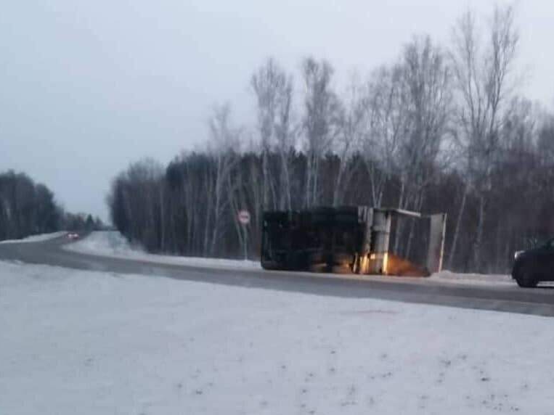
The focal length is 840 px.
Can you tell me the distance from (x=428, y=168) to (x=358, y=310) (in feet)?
108

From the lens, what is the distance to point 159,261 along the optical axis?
148 ft

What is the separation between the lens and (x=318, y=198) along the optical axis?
5470 cm

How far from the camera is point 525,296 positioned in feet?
63.2

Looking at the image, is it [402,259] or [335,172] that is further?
[335,172]

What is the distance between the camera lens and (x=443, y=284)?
24533mm

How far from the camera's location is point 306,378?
10.8 metres

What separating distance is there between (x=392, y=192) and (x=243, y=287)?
99.1ft

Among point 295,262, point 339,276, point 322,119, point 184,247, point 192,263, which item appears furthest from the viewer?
point 184,247

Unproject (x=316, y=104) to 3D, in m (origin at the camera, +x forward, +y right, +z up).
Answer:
(53.64, 2.56, 6.63)

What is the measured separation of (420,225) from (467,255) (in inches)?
137

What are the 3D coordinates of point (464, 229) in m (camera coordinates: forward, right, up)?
(47.41, 10.62, -1.26)

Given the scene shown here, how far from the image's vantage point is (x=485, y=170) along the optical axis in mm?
43997

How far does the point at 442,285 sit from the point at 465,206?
2199cm

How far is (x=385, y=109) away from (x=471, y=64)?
704cm

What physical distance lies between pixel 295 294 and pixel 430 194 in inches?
1268

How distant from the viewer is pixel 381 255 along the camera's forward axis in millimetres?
33475

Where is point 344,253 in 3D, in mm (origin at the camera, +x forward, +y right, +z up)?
(32422, 2616, -1786)

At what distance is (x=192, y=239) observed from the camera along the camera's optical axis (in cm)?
7411

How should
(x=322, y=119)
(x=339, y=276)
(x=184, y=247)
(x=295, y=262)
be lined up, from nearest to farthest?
(x=339, y=276) → (x=295, y=262) → (x=322, y=119) → (x=184, y=247)

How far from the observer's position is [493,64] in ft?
145

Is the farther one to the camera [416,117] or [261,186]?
[261,186]

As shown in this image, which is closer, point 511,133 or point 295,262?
point 295,262
